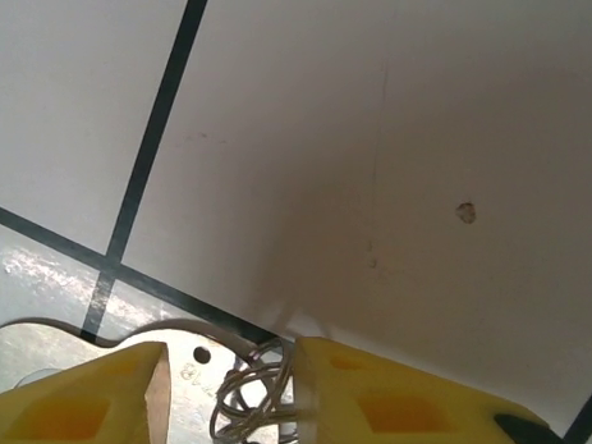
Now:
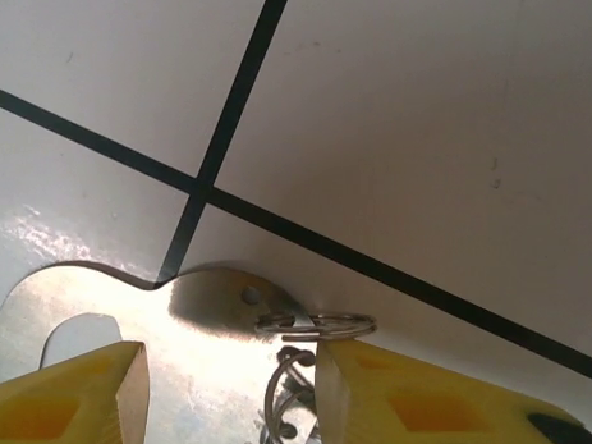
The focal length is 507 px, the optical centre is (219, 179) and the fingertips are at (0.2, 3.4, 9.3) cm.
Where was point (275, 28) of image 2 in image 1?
[166, 120]
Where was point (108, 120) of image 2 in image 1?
[23, 202]
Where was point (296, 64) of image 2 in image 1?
[186, 155]
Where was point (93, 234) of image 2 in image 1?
[20, 304]
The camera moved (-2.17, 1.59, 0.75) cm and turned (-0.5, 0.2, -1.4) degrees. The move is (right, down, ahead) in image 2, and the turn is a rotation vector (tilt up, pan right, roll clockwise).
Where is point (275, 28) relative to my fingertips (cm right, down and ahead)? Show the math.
In image 1: (166, 120)
Lens distortion: small
With the camera's turn undone = (166, 120) rotated by (0.5, -0.2, 1.4) degrees = (166, 114)
Disparity in x = 166 - 275 = -109 px
Pixels from centre = 166 - 219 = -53 px
Depth = (focal length * move right - pixels from centre * move ahead) / disparity = (507 * (-2.17) - (-53) * 0.75) / (-109) = (-1100.19 - (-39.75)) / (-109) = -1060.44 / (-109) = 9.7 cm
Right of the camera = (x - centre x) * depth / focal length = (275 - 219) * 9.7 / 507 = 1.1 cm
Down from the camera = (y - centre y) * depth / focal length = (28 - 179) * 9.7 / 507 = -2.9 cm
Offset = (right, down, depth) - fingertips = (1.1, -2.9, 9.7) - (0.2, 3.4, 9.3) = (0.9, -6.3, 0.4) cm
If I closed now, would that point be between the fingertips? no
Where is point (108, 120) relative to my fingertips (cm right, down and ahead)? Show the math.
In image 1: (23, 202)
Lens distortion: small
With the camera's turn undone = (23, 202) rotated by (0.5, -0.2, 1.4) degrees = (21, 193)
Disparity in x = 21 - 108 = -87 px
Pixels from centre = 21 - 219 = -198 px
Depth = (focal length * move right - pixels from centre * move ahead) / disparity = (507 * (-2.17) - (-198) * 0.75) / (-87) = (-1100.19 - (-148.5)) / (-87) = -951.69 / (-87) = 10.9 cm
Right of the camera = (x - centre x) * depth / focal length = (108 - 219) * 10.9 / 507 = -2.4 cm
Down from the camera = (y - centre y) * depth / focal length = (120 - 179) * 10.9 / 507 = -1.3 cm
Offset = (right, down, depth) - fingertips = (-2.4, -1.3, 10.9) - (0.2, 3.4, 9.3) = (-2.6, -4.7, 1.6) cm
If I closed now, would that point be between the fingertips? no
